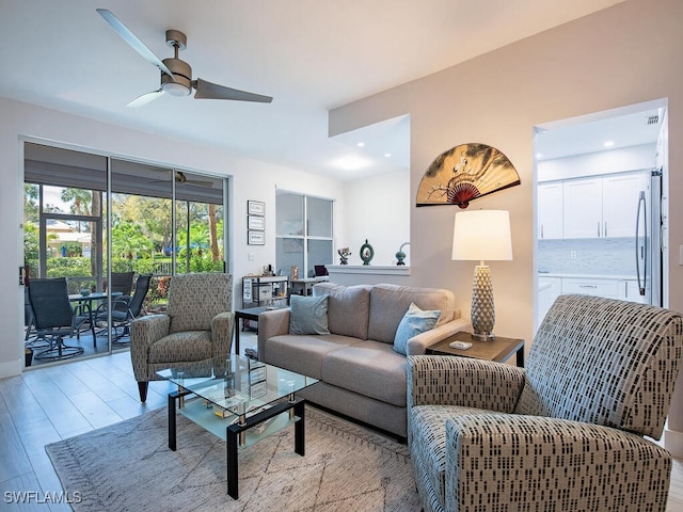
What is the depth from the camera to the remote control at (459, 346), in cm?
218.8
